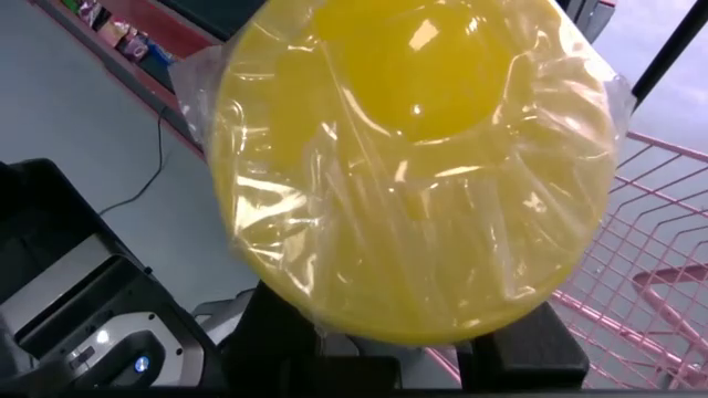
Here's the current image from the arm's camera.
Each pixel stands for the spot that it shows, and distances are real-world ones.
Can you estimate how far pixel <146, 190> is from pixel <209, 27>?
50.0 inches.
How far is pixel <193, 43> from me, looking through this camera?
12.2 inches.
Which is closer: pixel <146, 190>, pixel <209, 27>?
Pixel <209, 27>.
